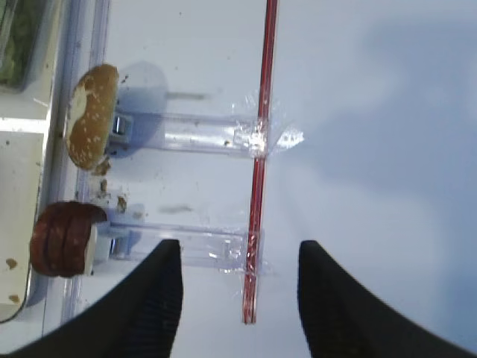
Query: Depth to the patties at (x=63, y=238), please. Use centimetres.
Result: 28.6 cm
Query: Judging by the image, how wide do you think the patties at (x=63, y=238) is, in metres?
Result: 0.041 m
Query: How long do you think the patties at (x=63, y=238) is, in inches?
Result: 2.4 in
